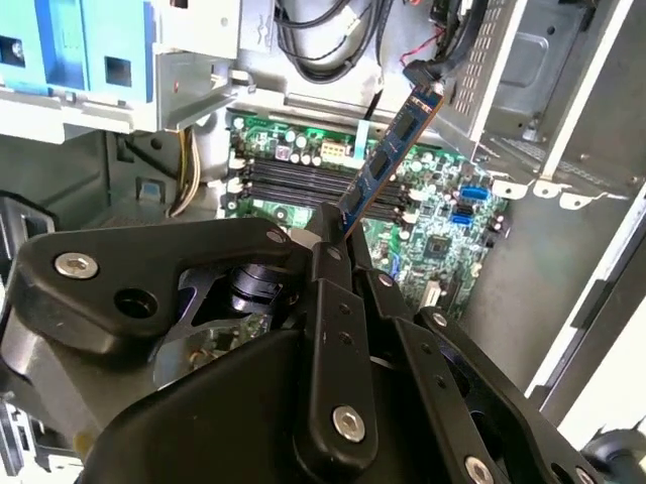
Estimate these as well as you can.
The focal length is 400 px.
the point at (619, 129) or the ram seen at (389, 162) farther away:
the point at (619, 129)
the point at (297, 435) z distance from camera:
6.3 cm
camera depth of the point at (76, 70):
17.0 cm
the point at (505, 384) range from camera:
9.9 cm
the point at (24, 367) z distance from camera:
6.9 cm
the point at (76, 342) z-depth:
6.4 cm
spatial distance the ram seen at (389, 162) to the point at (76, 70):
14.1 cm
